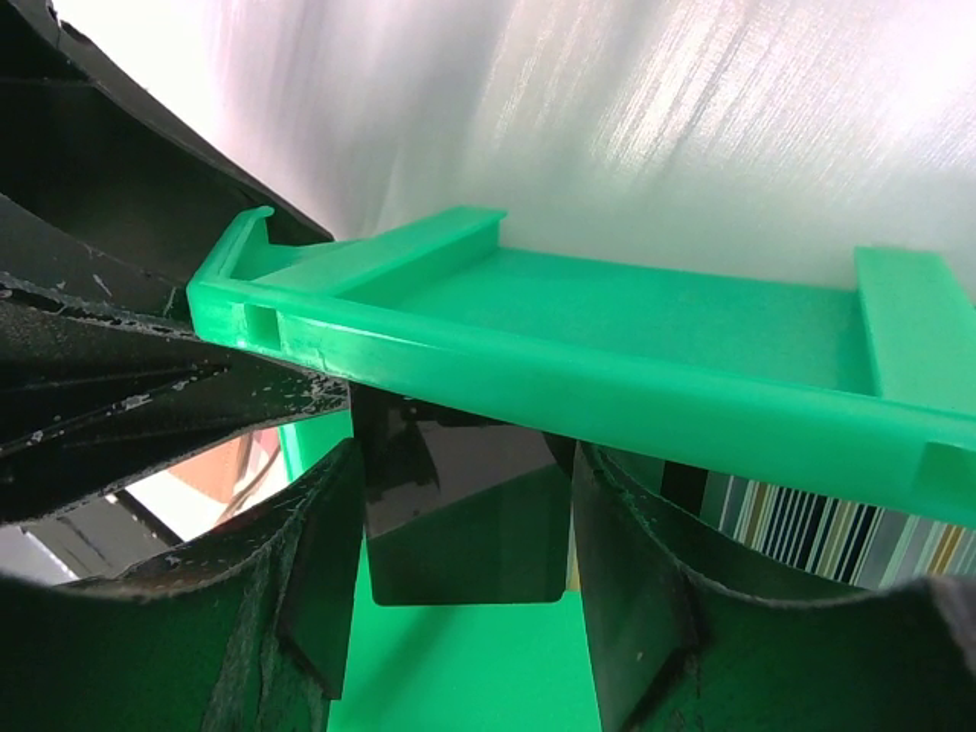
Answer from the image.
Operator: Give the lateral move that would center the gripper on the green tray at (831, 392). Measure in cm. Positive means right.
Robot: +4.2
